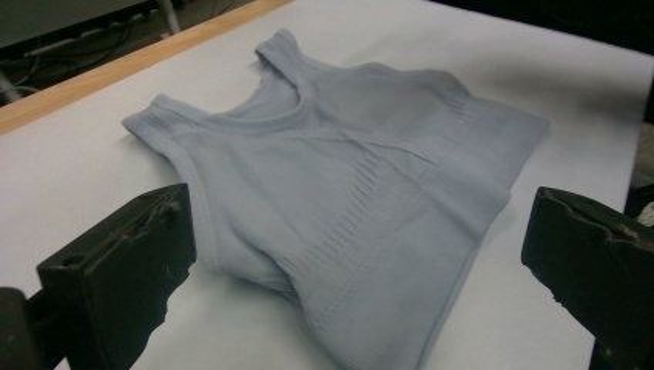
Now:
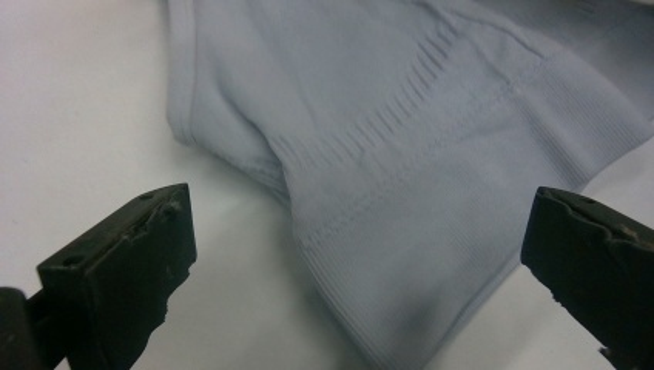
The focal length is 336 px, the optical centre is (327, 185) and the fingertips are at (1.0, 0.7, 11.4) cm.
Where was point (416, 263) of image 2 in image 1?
[388, 319]
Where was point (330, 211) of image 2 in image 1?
[327, 299]
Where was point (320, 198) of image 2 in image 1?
[318, 292]
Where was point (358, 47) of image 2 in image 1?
[316, 178]
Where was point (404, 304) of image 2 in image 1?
[386, 347]
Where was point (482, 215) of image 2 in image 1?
[422, 275]
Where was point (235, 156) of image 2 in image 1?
[254, 276]
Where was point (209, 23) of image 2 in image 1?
[213, 185]
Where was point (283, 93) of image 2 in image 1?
[275, 224]
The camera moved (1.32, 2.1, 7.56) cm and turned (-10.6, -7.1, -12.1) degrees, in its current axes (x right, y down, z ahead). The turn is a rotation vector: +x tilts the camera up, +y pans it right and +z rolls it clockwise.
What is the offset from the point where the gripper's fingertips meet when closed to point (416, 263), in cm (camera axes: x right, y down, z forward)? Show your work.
Match in image 1: (388, 319)
Lens distortion: small
Corrected for the turn = (388, 319) rotated by (10.6, 7.1, 12.1) degrees = (405, 267)
Parallax in x = 405 − 416 = -11 px
Pixels from centre = 405 − 327 = 78 px
Depth = (focal length × move right − pixels from centre × move ahead) ÷ parallax = (336 × 1.32 − 78 × 7.56) ÷ (-11) = (443.52 − 589.68) ÷ (-11) = -146.16 ÷ (-11) = 13.3 cm
Right of the camera = (x − centre x) × depth ÷ focal length = (416 − 327) × 13.3 ÷ 336 = 3.5 cm
Down from the camera = (y − centre y) × depth ÷ focal length = (263 − 185) × 13.3 ÷ 336 = 3.1 cm
From the fingertips = (right, down, depth) − fingertips = (3.5, 3.1, 13.3) − (1.0, 0.7, 11.4) = (2.5, 2.4, 1.9) cm
If I closed now, would that point be between the fingertips? no
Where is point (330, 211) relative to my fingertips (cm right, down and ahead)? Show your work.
Match in image 1: (327, 299)
Lens distortion: small
Corrected for the turn = (327, 299) rotated by (10.6, 7.1, 12.1) degrees = (351, 236)
Parallax in y = 236 − 211 = 25 px
Pixels from centre = 236 − 185 = 51 px
Depth = (focal length × move down − pixels from centre × move ahead) ÷ parallax = (336 × 2.1 − 51 × 7.56) ÷ 25 = (705.6 − 385.56) ÷ 25 = 320.04 ÷ 25 = 12.8 cm
Right of the camera = (x − centre x) × depth ÷ focal length = (330 − 327) × 12.8 ÷ 336 = 0.1 cm
Down from the camera = (y − centre y) × depth ÷ focal length = (211 − 185) × 12.8 ÷ 336 = 1.0 cm
From the fingertips = (right, down, depth) − fingertips = (0.1, 1.0, 12.8) − (1.0, 0.7, 11.4) = (-0.9, 0.3, 1.4) cm
If I closed now, would that point be between the fingertips? maybe
